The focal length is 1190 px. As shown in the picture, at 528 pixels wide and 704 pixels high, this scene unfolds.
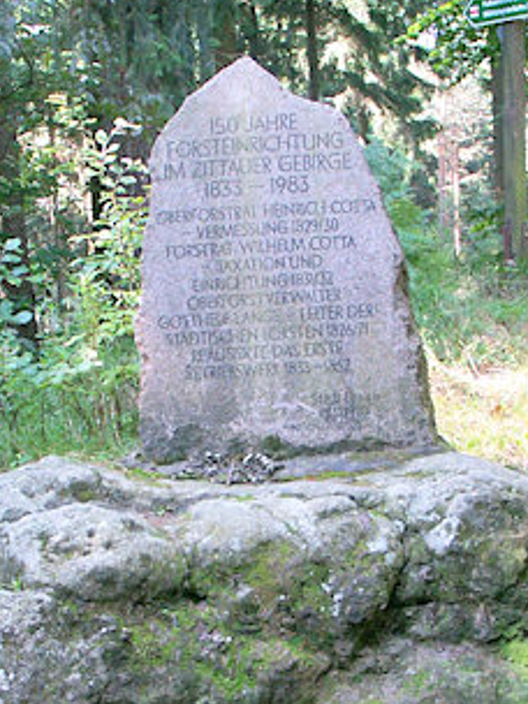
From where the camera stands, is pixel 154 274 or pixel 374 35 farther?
pixel 374 35

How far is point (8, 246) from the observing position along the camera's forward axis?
6.07m

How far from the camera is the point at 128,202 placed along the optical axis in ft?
21.3

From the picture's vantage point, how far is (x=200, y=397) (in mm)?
5136

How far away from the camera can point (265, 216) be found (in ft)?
16.7

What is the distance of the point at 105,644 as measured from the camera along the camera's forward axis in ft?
13.1

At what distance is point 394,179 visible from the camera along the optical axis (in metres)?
8.32

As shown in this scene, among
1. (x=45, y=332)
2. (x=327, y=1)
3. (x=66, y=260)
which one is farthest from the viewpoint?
(x=327, y=1)

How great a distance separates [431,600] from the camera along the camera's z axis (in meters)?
4.41

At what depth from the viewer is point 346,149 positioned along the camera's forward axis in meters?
5.05

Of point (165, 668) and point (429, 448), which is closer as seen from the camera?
point (165, 668)

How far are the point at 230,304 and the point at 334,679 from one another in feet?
5.42

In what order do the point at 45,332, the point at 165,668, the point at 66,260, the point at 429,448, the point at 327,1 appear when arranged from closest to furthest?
the point at 165,668 → the point at 429,448 → the point at 45,332 → the point at 66,260 → the point at 327,1

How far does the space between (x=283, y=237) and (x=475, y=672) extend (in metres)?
1.91

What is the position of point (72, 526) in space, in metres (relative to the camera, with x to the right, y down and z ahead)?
(-0.67, 0.61, 4.20)

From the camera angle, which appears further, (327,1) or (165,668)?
(327,1)

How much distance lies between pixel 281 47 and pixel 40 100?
33.1ft

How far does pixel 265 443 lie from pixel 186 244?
3.02 feet

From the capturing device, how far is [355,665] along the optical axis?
4.26 metres

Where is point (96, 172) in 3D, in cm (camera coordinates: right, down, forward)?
(-101, -108, 705)

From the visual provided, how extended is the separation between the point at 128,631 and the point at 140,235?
2764 millimetres

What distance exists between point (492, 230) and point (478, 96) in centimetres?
3266

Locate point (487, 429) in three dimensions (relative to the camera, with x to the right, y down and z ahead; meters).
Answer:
(1.09, 0.38, 5.89)
